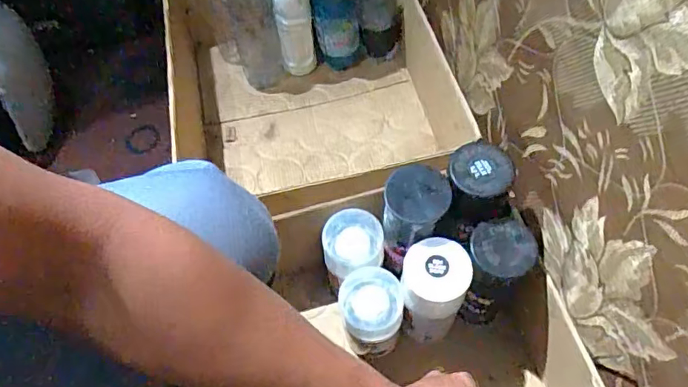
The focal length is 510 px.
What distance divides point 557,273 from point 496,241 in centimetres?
8.9

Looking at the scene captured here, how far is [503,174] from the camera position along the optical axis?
0.477 metres

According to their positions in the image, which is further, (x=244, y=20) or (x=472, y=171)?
(x=244, y=20)

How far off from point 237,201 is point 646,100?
31.1 centimetres

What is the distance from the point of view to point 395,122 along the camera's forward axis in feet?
2.510

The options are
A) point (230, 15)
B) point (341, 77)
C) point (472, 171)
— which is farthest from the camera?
point (341, 77)

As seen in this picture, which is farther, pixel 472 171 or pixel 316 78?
pixel 316 78

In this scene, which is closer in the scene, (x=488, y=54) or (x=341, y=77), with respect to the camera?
(x=488, y=54)

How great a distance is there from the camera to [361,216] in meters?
0.531

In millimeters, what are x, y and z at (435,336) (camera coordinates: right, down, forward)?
(107, 166, 596)

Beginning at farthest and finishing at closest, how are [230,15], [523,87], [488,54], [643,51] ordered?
[230,15] > [488,54] > [523,87] > [643,51]

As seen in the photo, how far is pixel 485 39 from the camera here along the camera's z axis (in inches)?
23.03

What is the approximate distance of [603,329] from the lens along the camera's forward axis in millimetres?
458

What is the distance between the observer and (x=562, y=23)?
45.5 centimetres

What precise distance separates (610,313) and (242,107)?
572 millimetres

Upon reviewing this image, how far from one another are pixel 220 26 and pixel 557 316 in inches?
23.57

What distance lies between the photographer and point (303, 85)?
81.8 cm

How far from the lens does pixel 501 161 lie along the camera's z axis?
481 millimetres

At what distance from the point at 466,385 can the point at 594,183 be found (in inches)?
8.06

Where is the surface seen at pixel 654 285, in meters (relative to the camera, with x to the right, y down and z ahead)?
(0.240, 0.071, 0.396)

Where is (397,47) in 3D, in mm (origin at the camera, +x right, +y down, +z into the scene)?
(84, -233, 815)

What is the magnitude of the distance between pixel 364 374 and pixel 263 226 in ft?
0.423

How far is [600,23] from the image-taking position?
410 mm
